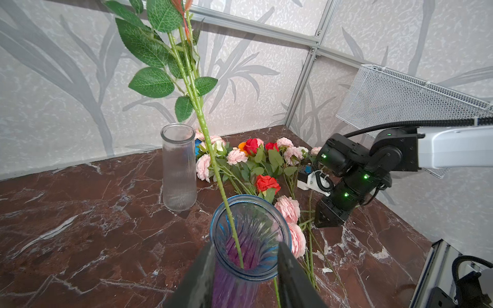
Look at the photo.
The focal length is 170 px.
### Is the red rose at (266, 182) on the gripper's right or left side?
For alignment with the red rose at (266, 182), the direction of travel is right.

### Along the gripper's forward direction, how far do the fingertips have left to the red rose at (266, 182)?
The fingertips would come level with the red rose at (266, 182) after a forward move of 36.0 cm.

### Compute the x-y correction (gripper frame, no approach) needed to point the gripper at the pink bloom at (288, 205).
The alignment correction needed for the pink bloom at (288, 205) in the tool frame is 11.6 cm to the right and 22.8 cm down.

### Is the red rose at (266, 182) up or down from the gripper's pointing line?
In the end effector's frame, the vertical direction toward the red rose at (266, 182) is down.

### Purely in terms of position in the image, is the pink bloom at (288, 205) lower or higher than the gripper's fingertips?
In the image, the pink bloom at (288, 205) appears higher than the gripper's fingertips.

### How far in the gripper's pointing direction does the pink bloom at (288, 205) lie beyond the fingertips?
The approach-axis offset between the TCP and the pink bloom at (288, 205) is 28.2 cm.

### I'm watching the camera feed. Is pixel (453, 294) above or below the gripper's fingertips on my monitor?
In the picture, pixel (453, 294) is below the gripper's fingertips.

